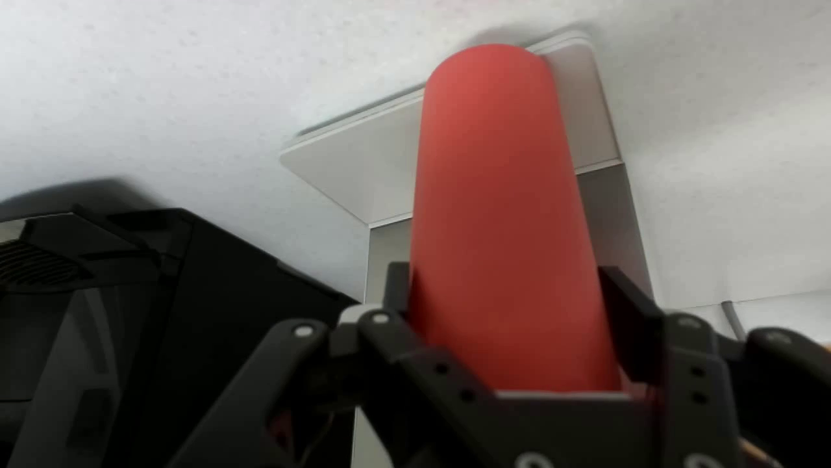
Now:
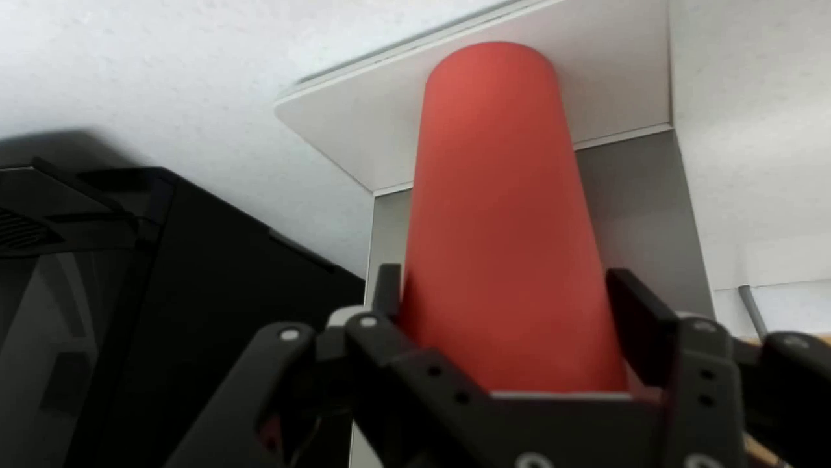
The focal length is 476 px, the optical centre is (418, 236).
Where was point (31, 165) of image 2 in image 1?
[71, 211]
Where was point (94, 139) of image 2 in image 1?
[123, 186]
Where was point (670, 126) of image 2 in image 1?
[619, 161]
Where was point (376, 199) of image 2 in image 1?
[372, 230]
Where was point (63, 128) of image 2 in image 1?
[97, 177]
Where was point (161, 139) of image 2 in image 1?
[181, 184]
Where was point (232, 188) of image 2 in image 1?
[243, 225]
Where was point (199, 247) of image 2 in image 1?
[214, 279]
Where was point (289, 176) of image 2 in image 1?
[294, 212]
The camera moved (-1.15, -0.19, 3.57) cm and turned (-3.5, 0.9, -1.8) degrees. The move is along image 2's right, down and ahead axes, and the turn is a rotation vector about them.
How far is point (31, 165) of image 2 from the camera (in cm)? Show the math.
In image 1: (71, 211)
Lens distortion: small
With the camera's turn undone = (71, 211) rotated by (3.5, -0.9, 1.8) degrees = (59, 170)
Disparity in x = 59 − 31 = 28 px
Pixels from centre = 59 − 418 = -359 px
Depth = (focal length × move right − pixels from centre × move ahead) / disparity = (476 × (-1.15) − (-359) × 3.57) / 28 = (-547.4 − (-1281.63)) / 28 = 734.23 / 28 = 26.2 cm
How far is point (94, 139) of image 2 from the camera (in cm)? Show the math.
In image 1: (123, 186)
Lens distortion: small
With the camera's turn undone = (123, 186) rotated by (3.5, -0.9, 1.8) degrees = (112, 146)
Disparity in x = 112 − 94 = 18 px
Pixels from centre = 112 − 418 = -306 px
Depth = (focal length × move right − pixels from centre × move ahead) / disparity = (476 × (-1.15) − (-306) × 3.57) / 18 = (-547.4 − (-1092.42)) / 18 = 545.02 / 18 = 30.3 cm
